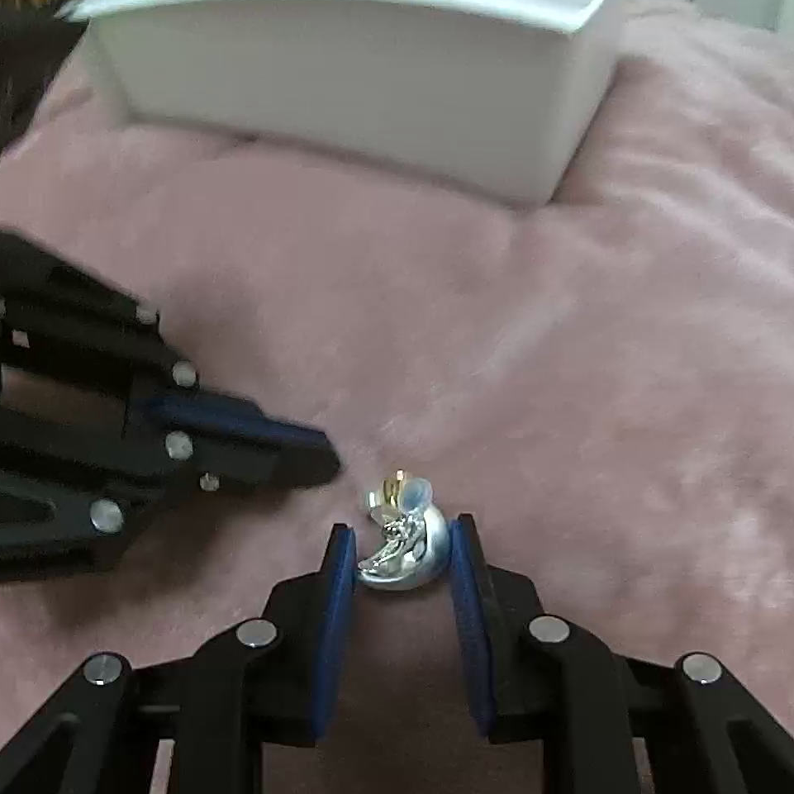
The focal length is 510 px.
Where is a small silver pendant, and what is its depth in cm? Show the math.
Pixel: (411, 558)
Endpoints: (400, 590), (414, 477)
Span in pixels = √((414 - 400)² + (590 - 477)²) = 114 px
Actual span ≈ 2.8 cm
Depth = focal length × actual span / span in pixels = 510 × 2.8 / 114 = 12.5 cm
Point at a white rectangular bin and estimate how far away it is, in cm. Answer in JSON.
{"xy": [443, 44], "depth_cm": 15.0}
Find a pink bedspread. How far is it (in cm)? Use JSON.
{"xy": [745, 395], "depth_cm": 13.5}
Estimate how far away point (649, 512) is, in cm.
12.6
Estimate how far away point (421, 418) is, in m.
0.153
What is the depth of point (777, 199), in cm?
18.2
